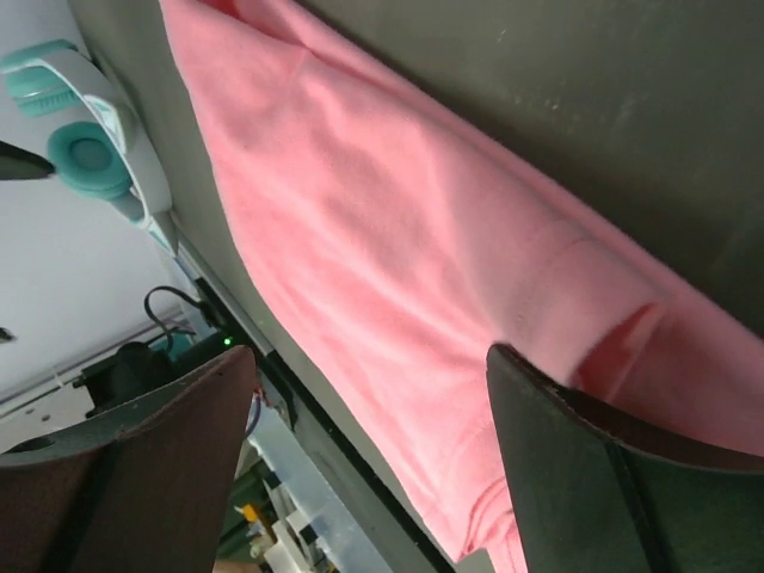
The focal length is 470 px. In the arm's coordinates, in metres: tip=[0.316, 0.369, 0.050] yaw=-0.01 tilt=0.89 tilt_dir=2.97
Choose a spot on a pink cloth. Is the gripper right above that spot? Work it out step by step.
Pink cloth: pixel (401, 244)
Going straight down, the gripper lands at: (423, 320)
Gap right in the image ≈ -0.012 m
Gap up in the image ≈ 0.026 m
Image right, in the arm's axes = (cos(yaw), sin(yaw)) = (cos(-0.01), sin(-0.01)) = (1.000, -0.010)
Image up, in the arm's axes = (-sin(yaw), cos(yaw)) = (0.010, 1.000)
Move = gap right × image right + gap up × image up = -0.012 × (1.000, -0.010) + 0.026 × (0.010, 1.000) = (-0.012, 0.026) m
New position = tip + move = (0.316, 0.369) + (-0.012, 0.026) = (0.304, 0.395) m
Length of the move = √((-0.012)² + 0.026²) = 0.029 m
Lined up (within 0.02 m)? 0.029 ≥ 0.02, so no
